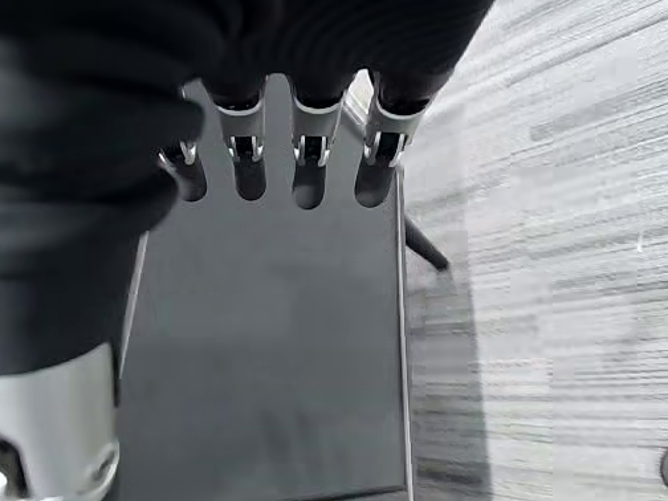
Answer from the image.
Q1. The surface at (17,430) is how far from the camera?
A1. Somewhere near 61 millimetres.

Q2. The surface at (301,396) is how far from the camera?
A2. Somewhere near 328 millimetres.

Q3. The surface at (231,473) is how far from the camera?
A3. Somewhere near 258 millimetres.

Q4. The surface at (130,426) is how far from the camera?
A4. Somewhere near 213 millimetres.

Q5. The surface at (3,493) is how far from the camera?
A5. Somewhere near 67 millimetres.

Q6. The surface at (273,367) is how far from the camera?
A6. Somewhere near 311 millimetres.

